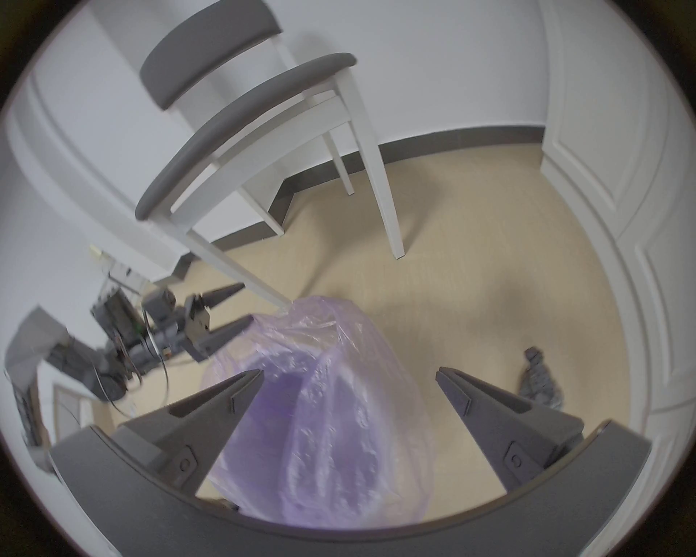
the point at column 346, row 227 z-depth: 61.2 cm
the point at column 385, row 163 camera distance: 71.4 cm
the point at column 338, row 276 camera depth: 53.0 cm
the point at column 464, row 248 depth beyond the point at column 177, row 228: 19.3 cm
